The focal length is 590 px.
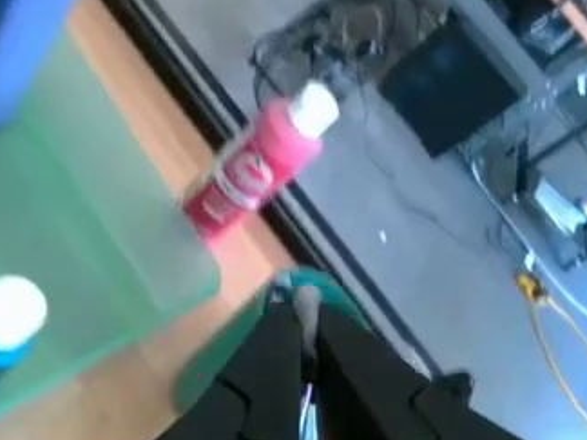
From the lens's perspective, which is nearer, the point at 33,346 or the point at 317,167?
the point at 33,346

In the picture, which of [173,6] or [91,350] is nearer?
[91,350]

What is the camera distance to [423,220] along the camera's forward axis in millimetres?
2556

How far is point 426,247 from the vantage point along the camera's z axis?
2.461 meters

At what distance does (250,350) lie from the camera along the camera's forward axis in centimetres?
8.4

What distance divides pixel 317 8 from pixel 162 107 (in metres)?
1.736

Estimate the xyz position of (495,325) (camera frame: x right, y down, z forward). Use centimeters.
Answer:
(82.9, 43.6, 248.5)

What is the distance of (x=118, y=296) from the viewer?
1.329 ft

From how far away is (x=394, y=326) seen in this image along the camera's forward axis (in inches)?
80.17

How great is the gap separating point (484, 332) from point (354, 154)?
0.885 meters

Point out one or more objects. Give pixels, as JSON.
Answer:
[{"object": "thin brush", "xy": [303, 399]}]

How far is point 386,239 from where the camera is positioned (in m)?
2.284

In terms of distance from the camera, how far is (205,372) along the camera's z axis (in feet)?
1.173

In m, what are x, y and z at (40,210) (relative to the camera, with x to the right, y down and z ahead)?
(-0.177, -0.006, 0.399)

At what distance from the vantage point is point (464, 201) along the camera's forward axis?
9.516 feet

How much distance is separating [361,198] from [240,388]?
2.270 metres

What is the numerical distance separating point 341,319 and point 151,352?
329mm

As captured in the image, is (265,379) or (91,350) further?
(91,350)
